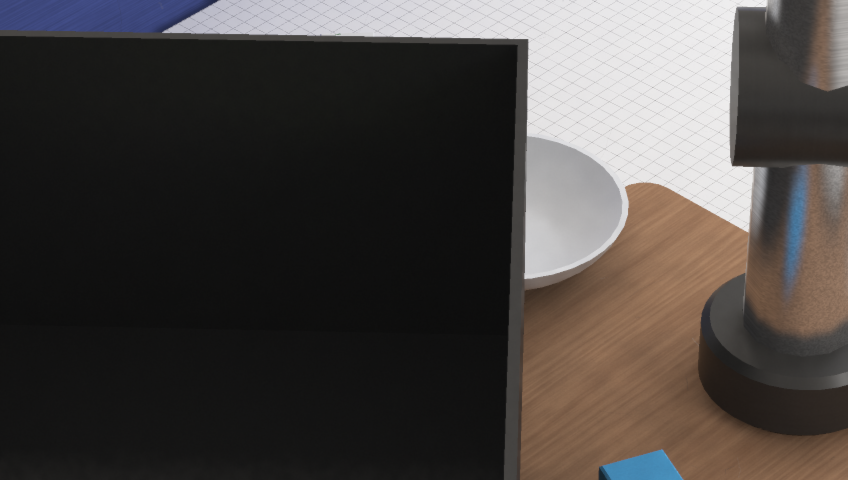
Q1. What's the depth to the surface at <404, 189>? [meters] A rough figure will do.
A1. 1.4

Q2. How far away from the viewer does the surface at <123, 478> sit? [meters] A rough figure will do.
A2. 1.3

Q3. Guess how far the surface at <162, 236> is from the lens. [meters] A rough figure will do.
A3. 1.4

